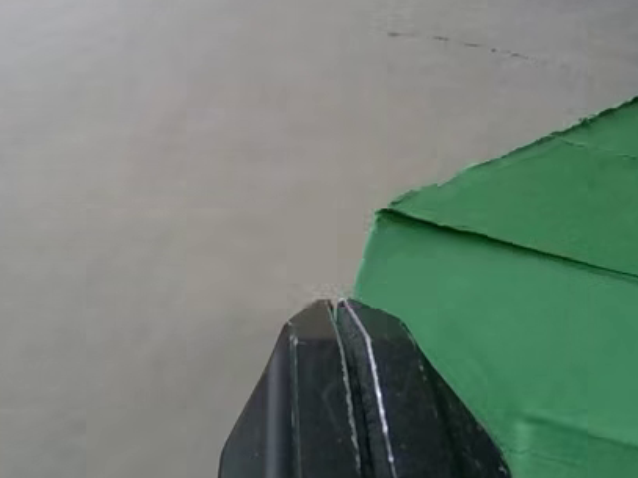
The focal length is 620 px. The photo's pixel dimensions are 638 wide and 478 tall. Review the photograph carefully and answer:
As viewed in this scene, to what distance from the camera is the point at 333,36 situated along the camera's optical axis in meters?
0.153

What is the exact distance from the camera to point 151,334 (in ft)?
0.341

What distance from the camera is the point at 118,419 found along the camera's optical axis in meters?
0.095

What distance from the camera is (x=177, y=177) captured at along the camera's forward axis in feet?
0.409

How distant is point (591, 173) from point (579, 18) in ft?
0.174

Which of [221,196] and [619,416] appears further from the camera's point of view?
[221,196]

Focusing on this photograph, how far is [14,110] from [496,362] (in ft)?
0.368

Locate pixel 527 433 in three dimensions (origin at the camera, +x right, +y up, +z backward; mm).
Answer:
(32, -30, -95)

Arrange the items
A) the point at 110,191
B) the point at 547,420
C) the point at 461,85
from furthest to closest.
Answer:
1. the point at 461,85
2. the point at 110,191
3. the point at 547,420

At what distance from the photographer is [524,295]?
0.357 feet

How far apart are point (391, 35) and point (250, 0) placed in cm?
3.7

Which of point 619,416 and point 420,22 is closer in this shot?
point 619,416

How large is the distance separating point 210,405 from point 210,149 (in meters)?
0.056

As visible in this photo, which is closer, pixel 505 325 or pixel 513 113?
pixel 505 325

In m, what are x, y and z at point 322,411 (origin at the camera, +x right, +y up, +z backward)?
(0.000, -0.018, -0.064)

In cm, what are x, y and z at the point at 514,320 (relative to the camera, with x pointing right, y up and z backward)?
(3.3, -1.4, -10.6)

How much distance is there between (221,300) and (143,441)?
28 mm

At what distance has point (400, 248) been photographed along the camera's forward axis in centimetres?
11.4

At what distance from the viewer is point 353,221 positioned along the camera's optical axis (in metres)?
0.121

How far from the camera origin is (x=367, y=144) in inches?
5.20

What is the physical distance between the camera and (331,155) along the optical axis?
130mm

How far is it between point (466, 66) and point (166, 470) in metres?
0.110

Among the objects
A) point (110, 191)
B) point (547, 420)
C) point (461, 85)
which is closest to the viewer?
point (547, 420)
